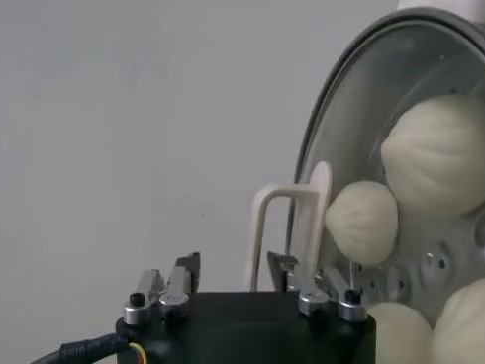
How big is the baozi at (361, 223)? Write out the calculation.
Actual size ≈ 7.7 cm
Edges: (361, 181), (361, 263)
Size in the image = 263 − 181 = 82 px
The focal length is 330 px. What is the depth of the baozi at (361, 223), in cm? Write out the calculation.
Depth = focal length × actual size ÷ size in the image = 330 × 7.7 ÷ 82 = 31.0 cm
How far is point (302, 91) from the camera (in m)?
0.53
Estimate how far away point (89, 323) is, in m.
0.61
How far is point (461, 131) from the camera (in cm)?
18.8
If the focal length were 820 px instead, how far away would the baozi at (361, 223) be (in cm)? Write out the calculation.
Depth = focal length × actual size ÷ size in the image = 820 × 7.7 ÷ 82 = 77.0 cm
